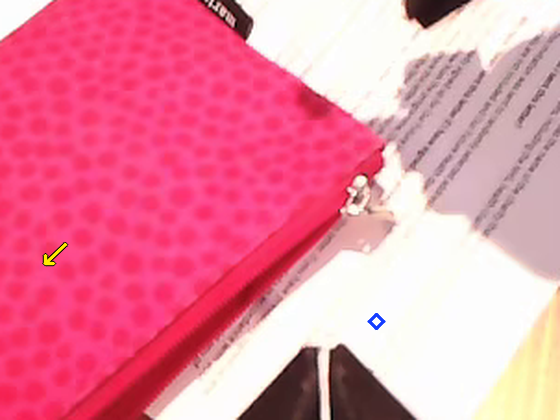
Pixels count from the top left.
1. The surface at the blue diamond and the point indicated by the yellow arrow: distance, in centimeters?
Looks like 10.2 centimetres.
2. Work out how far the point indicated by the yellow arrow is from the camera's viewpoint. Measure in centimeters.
The camera is 24.6 centimetres from the point indicated by the yellow arrow.
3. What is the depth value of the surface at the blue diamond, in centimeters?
Estimated at 26.4 centimetres.
